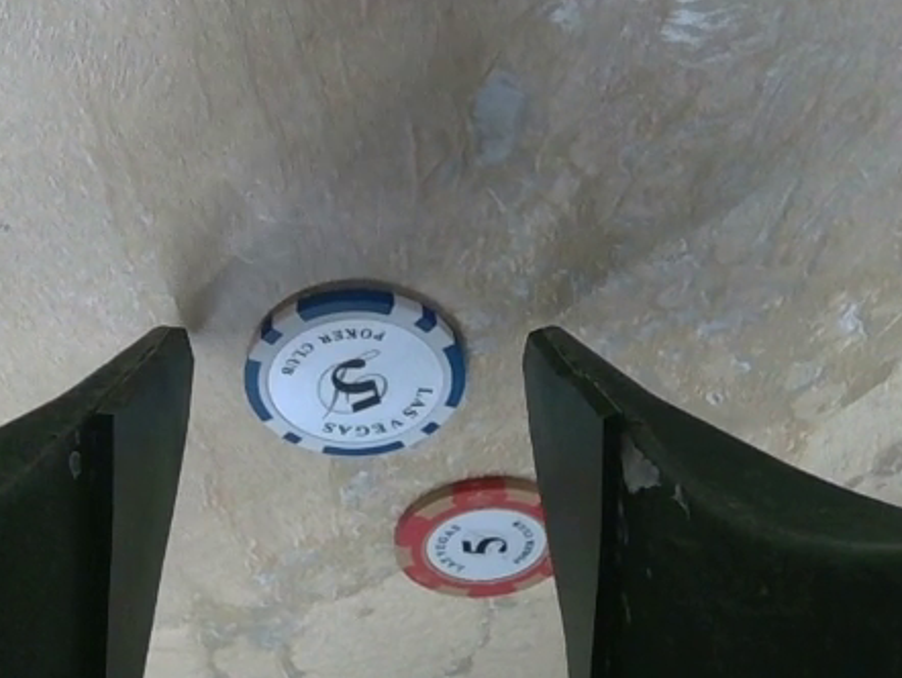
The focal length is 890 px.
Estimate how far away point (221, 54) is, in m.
0.125
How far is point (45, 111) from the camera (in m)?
0.130
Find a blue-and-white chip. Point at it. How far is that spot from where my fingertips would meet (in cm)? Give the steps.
Where the fingertips would meet: pixel (357, 344), depth ≈ 15.0 cm
Blue-and-white chip: pixel (354, 372), depth ≈ 16.1 cm
Ahead = object depth - fingertip depth = 16.1 - 15.0 = 1.1 cm
Right of the fingertips ≈ -0.1 cm
Down from the fingertips ≈ 0.6 cm
Total distance = √(ahead² + right² + down²) = √(1.1² + (-0.1)² + 0.6²) = 1.3 cm
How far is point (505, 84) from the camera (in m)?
0.129
